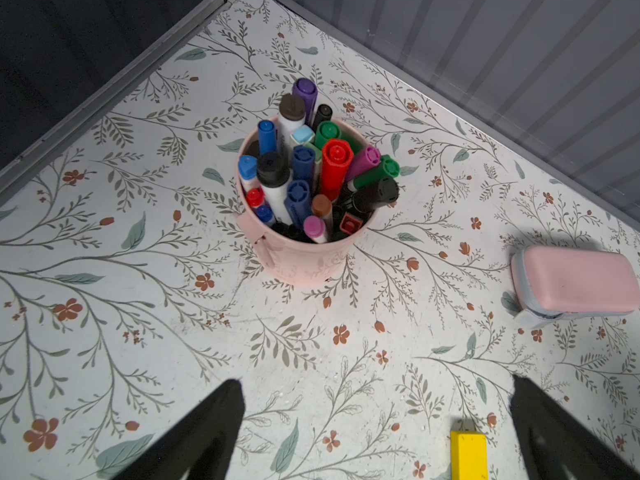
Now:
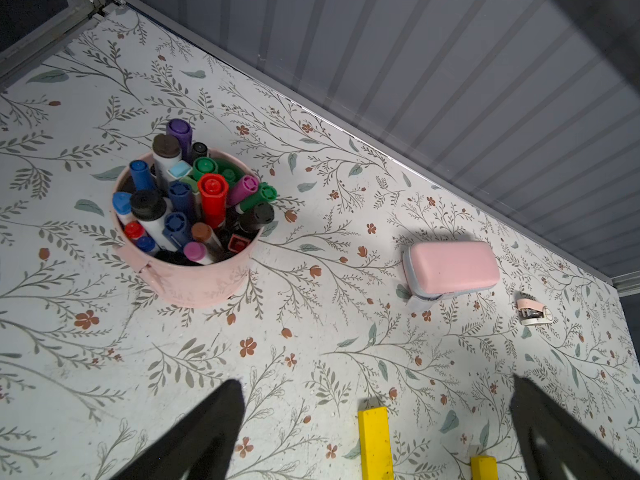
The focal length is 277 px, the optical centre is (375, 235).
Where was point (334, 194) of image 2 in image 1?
[436, 181]
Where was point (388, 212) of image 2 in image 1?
[496, 206]
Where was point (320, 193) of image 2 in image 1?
[422, 178]
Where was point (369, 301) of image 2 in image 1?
[470, 306]
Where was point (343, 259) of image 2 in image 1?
[443, 254]
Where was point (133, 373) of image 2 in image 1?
[238, 341]
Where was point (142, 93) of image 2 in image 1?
[262, 69]
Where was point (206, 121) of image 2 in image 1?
hidden
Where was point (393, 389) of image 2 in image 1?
[492, 414]
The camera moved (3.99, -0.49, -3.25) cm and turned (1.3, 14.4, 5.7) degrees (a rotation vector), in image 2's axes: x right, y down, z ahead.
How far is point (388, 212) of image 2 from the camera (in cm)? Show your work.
In image 1: (496, 206)
Lens distortion: small
Without the rotation = (496, 206) rotated by (-1.3, -14.4, -5.7) degrees = (417, 206)
Disparity in x = 417 − 388 = 29 px
Pixels from centre = 417 − 375 = 42 px
Depth = (focal length × move right − pixels from centre × move ahead) ÷ disparity = (277 × 3.99 − 42 × (-3.25)) ÷ 29 = (1105.23 − (-136.5)) ÷ 29 = 1241.73 ÷ 29 = 42.8 cm
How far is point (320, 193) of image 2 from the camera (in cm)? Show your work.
In image 1: (422, 178)
Lens distortion: small
Without the rotation = (422, 178) rotated by (-1.3, -14.4, -5.7) degrees = (346, 184)
Disparity in x = 346 − 320 = 26 px
Pixels from centre = 346 − 375 = -29 px
Depth = (focal length × move right − pixels from centre × move ahead) ÷ disparity = (277 × 3.99 − (-29) × (-3.25)) ÷ 26 = (1105.23 − 94.25) ÷ 26 = 1010.98 ÷ 26 = 38.9 cm
